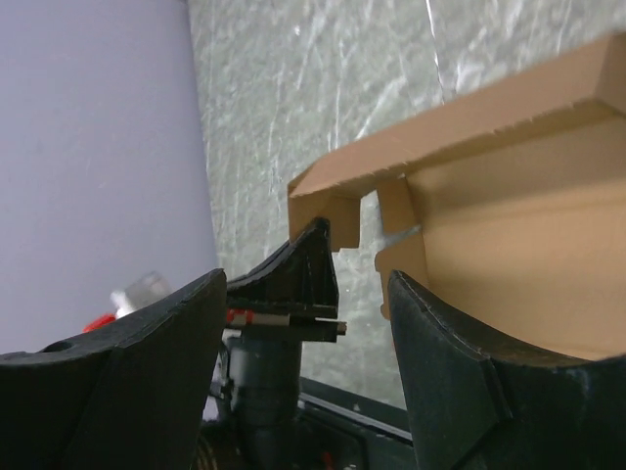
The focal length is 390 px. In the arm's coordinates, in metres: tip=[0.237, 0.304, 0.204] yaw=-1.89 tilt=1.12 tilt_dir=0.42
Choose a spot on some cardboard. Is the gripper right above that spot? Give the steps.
Cardboard: at (510, 171)
Going straight down, the gripper lands at: (546, 236)
Error right in the picture ≈ -0.028 m
Error up in the picture ≈ 0.044 m
Picture right, in the arm's axes = (cos(yaw), sin(yaw)) = (cos(-1.89), sin(-1.89)) = (-0.314, -0.949)
Picture up, in the arm's axes = (-sin(yaw), cos(yaw)) = (0.949, -0.314)
Move = error right · picture right + error up · picture up = -0.028 · (-0.314, -0.949) + 0.044 · (0.949, -0.314) = (0.051, 0.013) m
Goal = tip + move = (0.237, 0.304) + (0.051, 0.013) = (0.288, 0.317) m
Length of the move = √(0.051² + 0.013²) = 0.053 m
Lined up (within 0.02 m)? 0.053 ≥ 0.02, so no
